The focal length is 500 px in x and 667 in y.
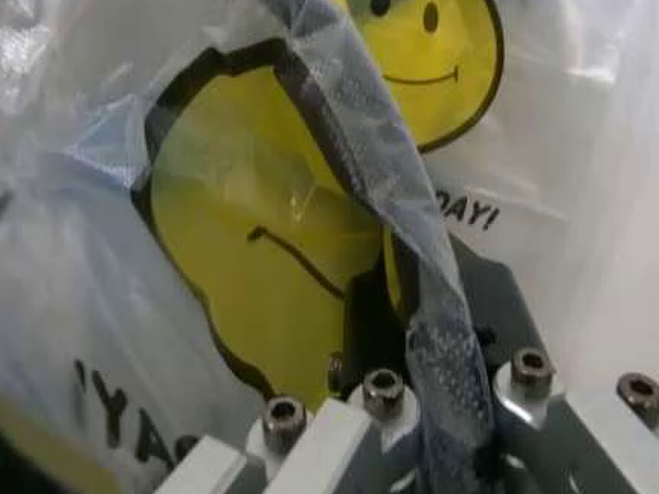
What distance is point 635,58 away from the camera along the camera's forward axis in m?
0.338

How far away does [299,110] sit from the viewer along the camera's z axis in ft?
0.434

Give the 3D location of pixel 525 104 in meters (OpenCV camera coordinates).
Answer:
(0.150, -0.081, 0.369)

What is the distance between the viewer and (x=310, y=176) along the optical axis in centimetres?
14.1

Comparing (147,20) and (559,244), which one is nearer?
(147,20)

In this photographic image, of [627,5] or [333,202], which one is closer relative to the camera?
[333,202]

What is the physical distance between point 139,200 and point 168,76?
2.9 centimetres

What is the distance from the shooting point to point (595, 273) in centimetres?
37.6

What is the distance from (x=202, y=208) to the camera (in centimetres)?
14.9

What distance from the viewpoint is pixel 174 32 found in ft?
0.493

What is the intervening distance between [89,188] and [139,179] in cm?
1.7

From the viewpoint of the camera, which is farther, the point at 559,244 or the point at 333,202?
the point at 559,244

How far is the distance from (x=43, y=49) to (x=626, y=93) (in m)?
0.355

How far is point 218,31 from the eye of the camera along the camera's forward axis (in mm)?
143

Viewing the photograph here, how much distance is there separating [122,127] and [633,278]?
1.221 ft

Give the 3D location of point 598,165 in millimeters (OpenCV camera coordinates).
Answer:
(201, -46, 355)

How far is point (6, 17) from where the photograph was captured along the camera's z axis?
0.529ft
